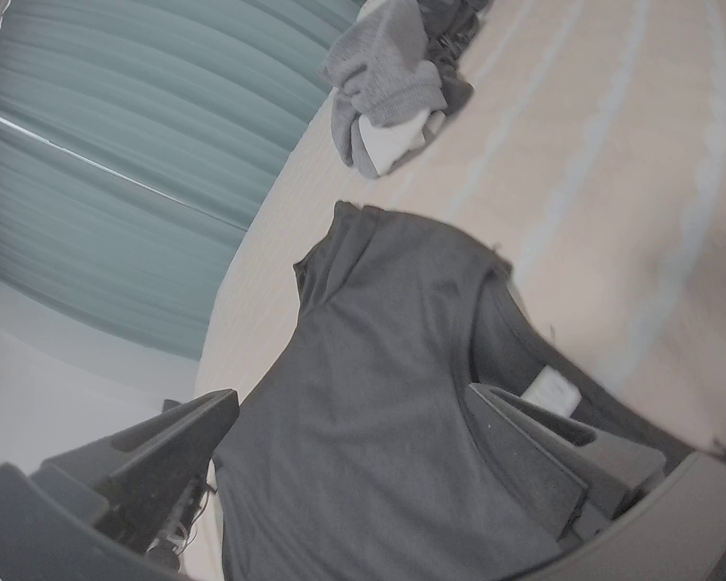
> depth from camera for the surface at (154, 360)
188.8 cm
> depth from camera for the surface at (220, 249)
154.1 cm
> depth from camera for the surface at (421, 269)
18.2 cm
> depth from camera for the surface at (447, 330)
15.5 cm
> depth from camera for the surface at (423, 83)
18.0 cm
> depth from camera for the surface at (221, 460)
38.4 cm
